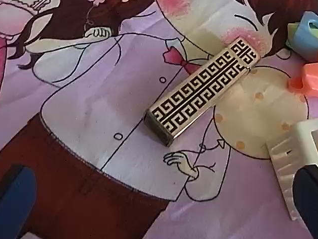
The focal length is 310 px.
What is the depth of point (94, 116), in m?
0.15
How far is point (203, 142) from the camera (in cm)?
16.3
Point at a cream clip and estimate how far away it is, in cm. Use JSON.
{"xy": [309, 156], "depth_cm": 13.7}
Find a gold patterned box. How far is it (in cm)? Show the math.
Location: (204, 90)
Endpoints: (190, 74), (215, 102)
Apparent span = √((215 − 190)² + (102 − 74)²) = 38 px
True span ≈ 2.0 cm
Depth = focal length × true span ÷ apparent span = 310 × 2.0 ÷ 38 = 16.3 cm
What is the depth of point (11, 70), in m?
0.15
